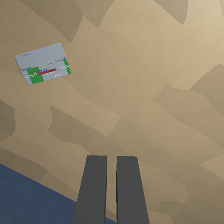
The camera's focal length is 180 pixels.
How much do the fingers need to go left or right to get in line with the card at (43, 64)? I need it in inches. 4.8 inches left.
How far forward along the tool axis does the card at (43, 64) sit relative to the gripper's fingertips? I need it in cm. About 22.6 centimeters.
